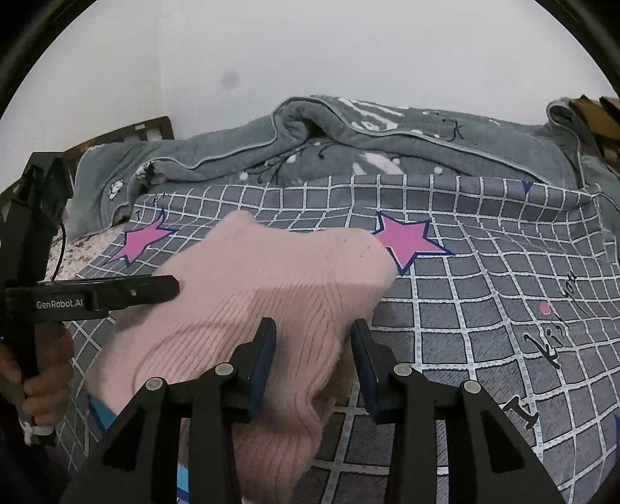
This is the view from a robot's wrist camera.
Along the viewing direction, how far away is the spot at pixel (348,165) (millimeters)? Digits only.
387

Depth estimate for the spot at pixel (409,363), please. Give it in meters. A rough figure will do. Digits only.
0.15

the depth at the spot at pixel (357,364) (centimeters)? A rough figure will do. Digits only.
10

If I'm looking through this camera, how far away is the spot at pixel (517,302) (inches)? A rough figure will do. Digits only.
7

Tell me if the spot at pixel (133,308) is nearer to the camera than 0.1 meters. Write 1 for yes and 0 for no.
0

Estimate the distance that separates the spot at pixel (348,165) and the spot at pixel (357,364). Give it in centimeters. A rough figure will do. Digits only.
36

